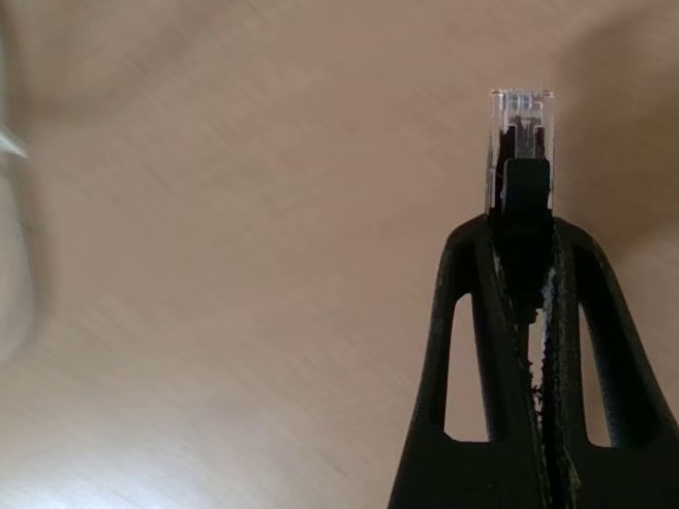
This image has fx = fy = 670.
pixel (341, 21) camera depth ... 0.15 m
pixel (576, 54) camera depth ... 0.12 m
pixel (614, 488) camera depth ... 0.07 m
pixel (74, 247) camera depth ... 0.19 m
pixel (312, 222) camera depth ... 0.15 m
